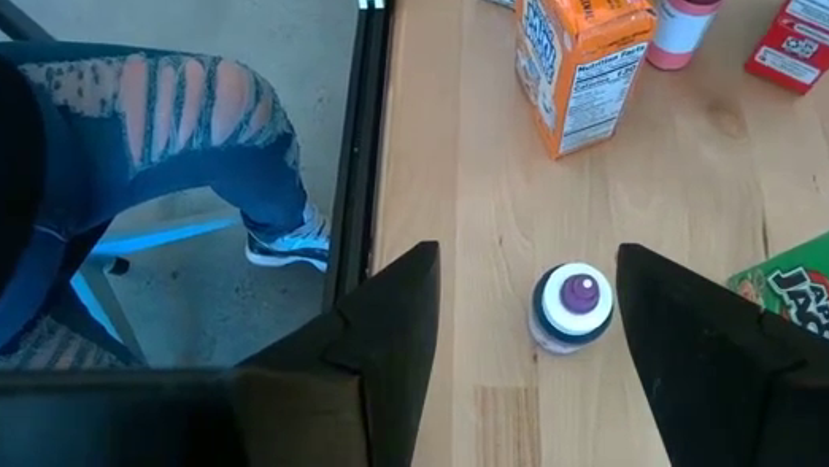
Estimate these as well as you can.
Would the violet-capped bottle seen at (575, 299) remain out of reach after the fingertips travel 5.4 centimetres straight toward it?
Yes
vertically in the picture, does the violet-capped bottle seen at (575, 299) go down or up to reach the orange box seen at (580, 30)?
Up
Image-frame direction for moving the orange box seen at (580, 30) into line with the gripper: left or right?
Left
Does moving the gripper forward 6 centimetres result in the fingertips stopping short of the orange box seen at (580, 30)?
Yes
